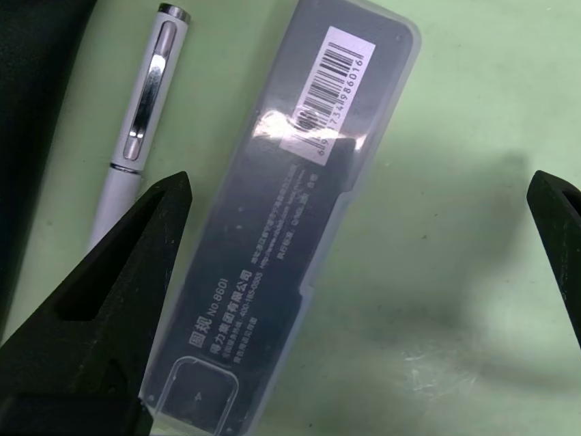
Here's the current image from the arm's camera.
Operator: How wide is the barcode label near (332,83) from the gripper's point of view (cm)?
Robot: 1.3 cm
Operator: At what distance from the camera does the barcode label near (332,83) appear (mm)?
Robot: 119 mm
